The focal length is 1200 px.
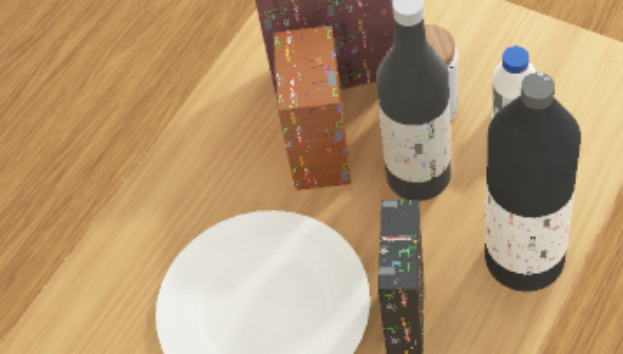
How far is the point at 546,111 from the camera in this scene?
1.077 metres

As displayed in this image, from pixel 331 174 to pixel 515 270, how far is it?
24.4 centimetres

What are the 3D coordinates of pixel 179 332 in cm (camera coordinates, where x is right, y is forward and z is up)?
(-14.2, 130.9, -16.6)

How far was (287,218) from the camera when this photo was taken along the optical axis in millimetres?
1369

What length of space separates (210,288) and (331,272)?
13.5cm

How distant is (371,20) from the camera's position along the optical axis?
1.381 metres

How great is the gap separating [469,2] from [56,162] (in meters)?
1.137

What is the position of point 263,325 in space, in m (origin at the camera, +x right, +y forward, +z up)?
(-0.052, 1.311, -0.159)

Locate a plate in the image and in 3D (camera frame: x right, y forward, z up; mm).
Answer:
(263,307), at (-52, 1322, -142)

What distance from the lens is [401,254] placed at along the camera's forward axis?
1.151 meters

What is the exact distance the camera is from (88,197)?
2.348 m

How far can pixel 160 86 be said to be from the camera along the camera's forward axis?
2.479 m

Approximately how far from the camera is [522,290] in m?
1.300

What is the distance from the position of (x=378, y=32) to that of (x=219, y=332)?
390mm

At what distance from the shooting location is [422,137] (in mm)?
1273

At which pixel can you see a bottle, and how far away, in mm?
(413, 107), 1228 mm
